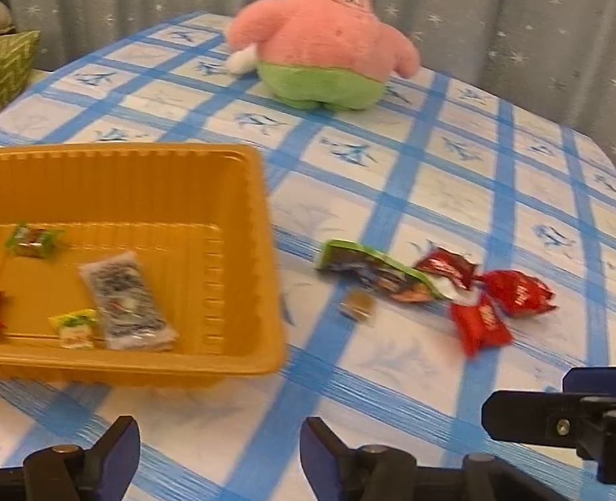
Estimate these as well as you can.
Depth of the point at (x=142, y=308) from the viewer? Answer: 31.1 cm
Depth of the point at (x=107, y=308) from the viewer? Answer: 30.5 cm
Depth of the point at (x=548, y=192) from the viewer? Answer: 57.7 cm
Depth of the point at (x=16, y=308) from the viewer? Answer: 31.5 cm
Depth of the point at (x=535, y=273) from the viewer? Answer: 45.2 cm
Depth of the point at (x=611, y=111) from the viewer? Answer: 75.6 cm
